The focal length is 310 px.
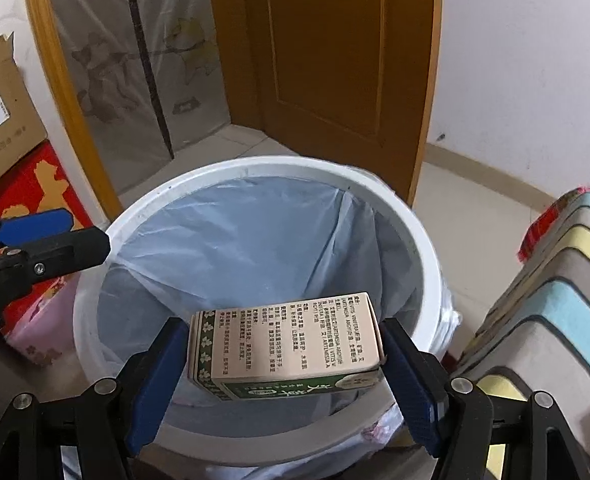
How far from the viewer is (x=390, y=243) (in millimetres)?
225

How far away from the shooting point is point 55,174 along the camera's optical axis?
20.95 inches

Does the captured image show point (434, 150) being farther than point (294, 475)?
Yes

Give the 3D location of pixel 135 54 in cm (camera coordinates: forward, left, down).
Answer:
(92.6, 60.1, -71.6)

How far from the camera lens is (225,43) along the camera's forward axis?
1173mm

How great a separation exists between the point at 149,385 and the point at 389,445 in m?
0.147

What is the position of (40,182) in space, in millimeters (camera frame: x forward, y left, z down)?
(501, 551, -129)

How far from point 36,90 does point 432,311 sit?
2.909 ft

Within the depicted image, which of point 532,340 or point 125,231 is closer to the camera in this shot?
point 532,340

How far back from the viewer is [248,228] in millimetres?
300

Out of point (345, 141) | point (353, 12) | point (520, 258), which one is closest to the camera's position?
point (520, 258)

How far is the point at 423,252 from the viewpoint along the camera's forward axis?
183mm

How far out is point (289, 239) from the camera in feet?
0.978

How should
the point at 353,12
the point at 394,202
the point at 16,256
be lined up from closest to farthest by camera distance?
1. the point at 16,256
2. the point at 394,202
3. the point at 353,12

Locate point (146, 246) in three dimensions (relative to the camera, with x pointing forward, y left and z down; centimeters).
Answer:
(24.6, 12.6, 0.5)

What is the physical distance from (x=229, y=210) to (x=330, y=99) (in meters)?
0.788

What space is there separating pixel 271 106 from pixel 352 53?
528 millimetres

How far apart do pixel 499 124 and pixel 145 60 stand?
53.90 inches

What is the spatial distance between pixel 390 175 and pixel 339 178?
693mm

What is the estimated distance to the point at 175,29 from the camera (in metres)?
1.000

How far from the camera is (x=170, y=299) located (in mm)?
275

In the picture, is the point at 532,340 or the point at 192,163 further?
the point at 192,163

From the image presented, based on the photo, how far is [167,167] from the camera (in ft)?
4.127
